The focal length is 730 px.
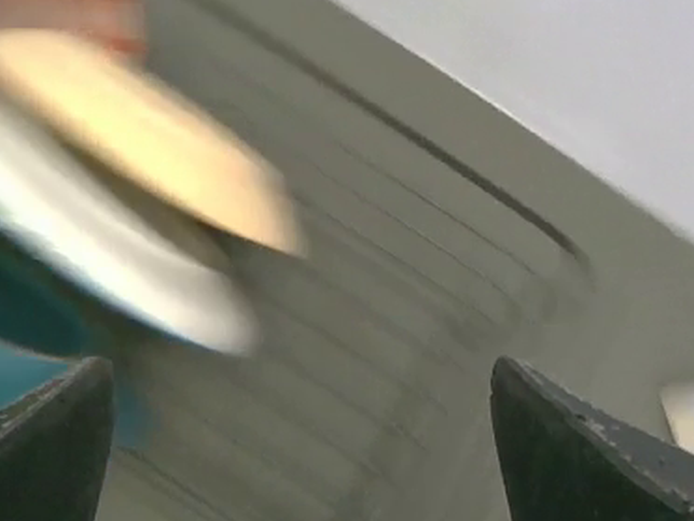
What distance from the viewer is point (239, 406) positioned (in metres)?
0.463

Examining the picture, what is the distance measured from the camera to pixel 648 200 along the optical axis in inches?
24.57

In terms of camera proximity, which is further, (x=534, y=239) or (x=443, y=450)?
(x=534, y=239)

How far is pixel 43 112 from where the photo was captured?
0.316 meters

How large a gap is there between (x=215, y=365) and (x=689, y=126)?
15.27 inches

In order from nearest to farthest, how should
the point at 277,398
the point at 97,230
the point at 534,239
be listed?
the point at 97,230
the point at 277,398
the point at 534,239

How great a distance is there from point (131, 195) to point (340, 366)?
0.201m

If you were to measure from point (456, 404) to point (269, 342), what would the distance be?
13.5 centimetres

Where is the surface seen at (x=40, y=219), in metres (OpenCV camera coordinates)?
(-0.123, -0.016, 0.288)

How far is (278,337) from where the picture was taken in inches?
19.24

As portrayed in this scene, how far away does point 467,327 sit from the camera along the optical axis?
0.528 meters

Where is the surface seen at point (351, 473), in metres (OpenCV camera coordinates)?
(0.003, 0.136, 0.464)

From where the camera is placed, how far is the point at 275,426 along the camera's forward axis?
46.4 cm

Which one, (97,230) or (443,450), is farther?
(443,450)

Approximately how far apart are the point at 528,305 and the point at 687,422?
136mm

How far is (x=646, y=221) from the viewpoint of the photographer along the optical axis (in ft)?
2.011

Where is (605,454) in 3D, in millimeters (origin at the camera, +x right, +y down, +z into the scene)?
(33, 25, 95)

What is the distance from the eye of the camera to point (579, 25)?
52.8cm

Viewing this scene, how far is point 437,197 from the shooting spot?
0.568m

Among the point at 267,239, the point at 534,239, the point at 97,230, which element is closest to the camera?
the point at 97,230

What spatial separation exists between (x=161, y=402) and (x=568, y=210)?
1.155ft

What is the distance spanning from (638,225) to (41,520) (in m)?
0.583

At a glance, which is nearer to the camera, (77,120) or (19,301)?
(77,120)
